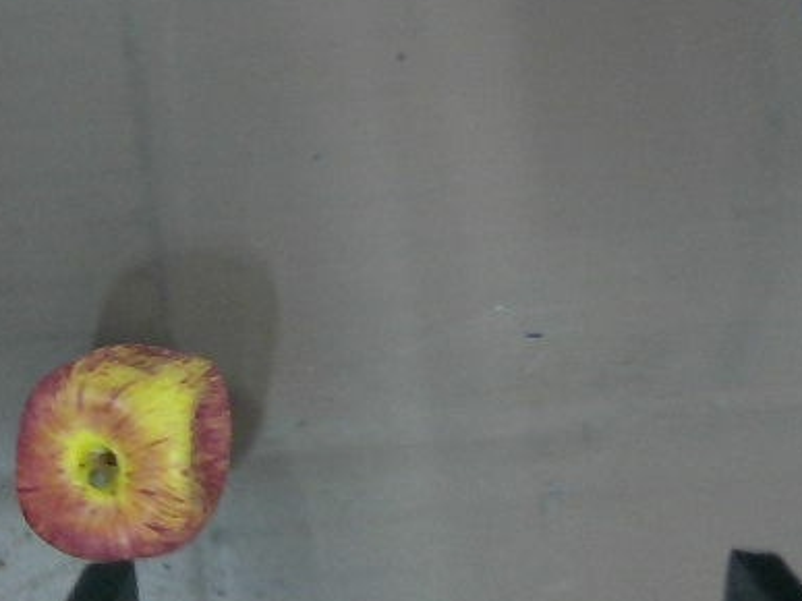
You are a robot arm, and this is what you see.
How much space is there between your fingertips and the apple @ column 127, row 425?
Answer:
approx. 15.4 cm
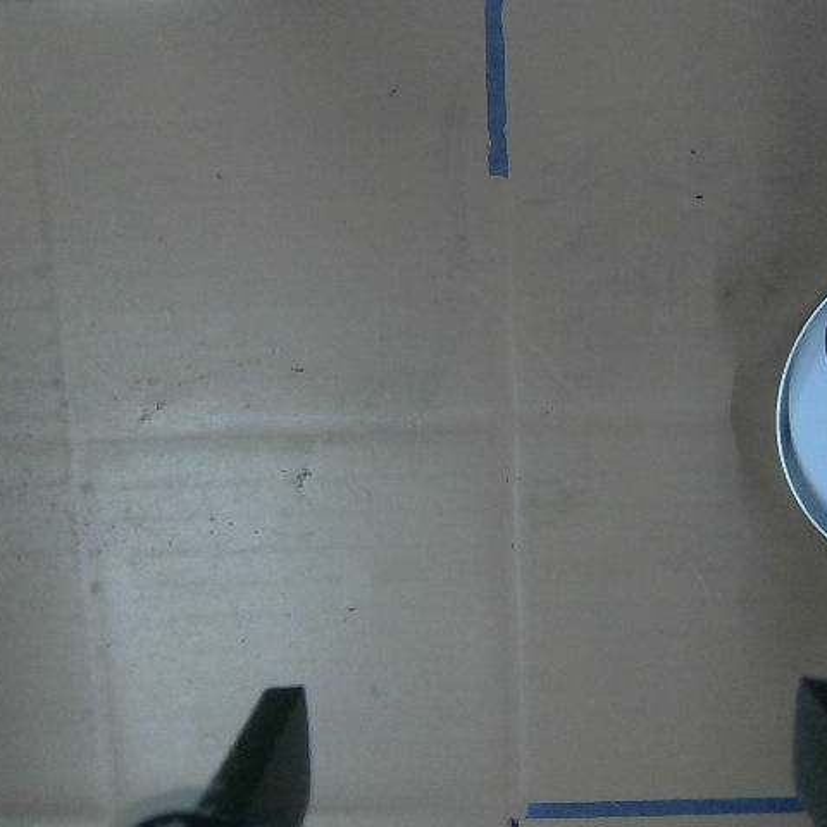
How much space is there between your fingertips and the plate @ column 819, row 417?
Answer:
approx. 33.1 cm
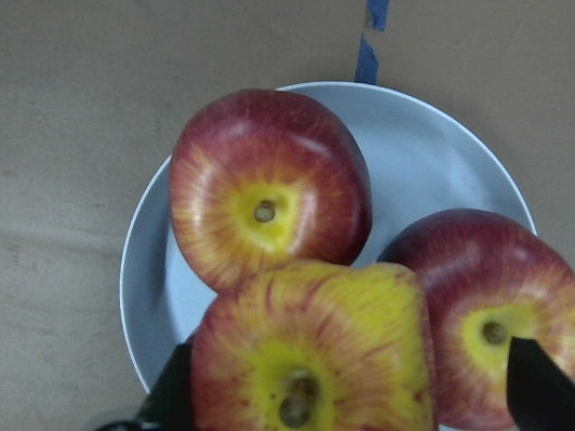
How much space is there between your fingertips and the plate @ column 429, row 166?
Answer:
approx. 9.5 cm
